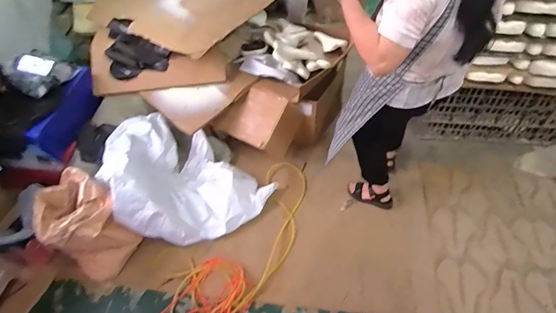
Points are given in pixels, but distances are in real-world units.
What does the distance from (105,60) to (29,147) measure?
655 millimetres

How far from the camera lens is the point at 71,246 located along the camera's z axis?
1566 millimetres

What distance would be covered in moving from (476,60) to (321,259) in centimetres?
122.5

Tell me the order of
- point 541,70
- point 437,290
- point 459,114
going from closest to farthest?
point 437,290
point 541,70
point 459,114

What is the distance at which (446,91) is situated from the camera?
1.126 m

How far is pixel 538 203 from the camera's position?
174.3 centimetres

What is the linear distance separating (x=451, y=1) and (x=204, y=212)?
1.359 meters

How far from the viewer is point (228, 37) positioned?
6.331 ft

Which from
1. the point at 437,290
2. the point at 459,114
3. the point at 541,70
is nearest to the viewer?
the point at 437,290

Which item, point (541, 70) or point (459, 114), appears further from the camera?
point (459, 114)

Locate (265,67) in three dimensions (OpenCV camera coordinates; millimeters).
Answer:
(-70, -507, 1921)

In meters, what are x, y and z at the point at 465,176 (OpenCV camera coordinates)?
(1.046, 0.111, 1.850)

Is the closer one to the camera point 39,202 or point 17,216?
point 39,202

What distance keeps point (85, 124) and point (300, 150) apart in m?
1.202

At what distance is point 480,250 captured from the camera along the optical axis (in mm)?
1546

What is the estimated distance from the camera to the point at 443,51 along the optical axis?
0.946m

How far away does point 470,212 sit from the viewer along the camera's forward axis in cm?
170.2

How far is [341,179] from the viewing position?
182.0 centimetres

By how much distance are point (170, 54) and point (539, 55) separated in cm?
184.6

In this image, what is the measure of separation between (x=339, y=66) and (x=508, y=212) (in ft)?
4.070

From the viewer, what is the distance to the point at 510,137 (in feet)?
6.657

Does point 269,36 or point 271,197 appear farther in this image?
point 269,36

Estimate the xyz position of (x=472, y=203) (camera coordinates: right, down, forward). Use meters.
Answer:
(1.020, 0.243, 1.738)
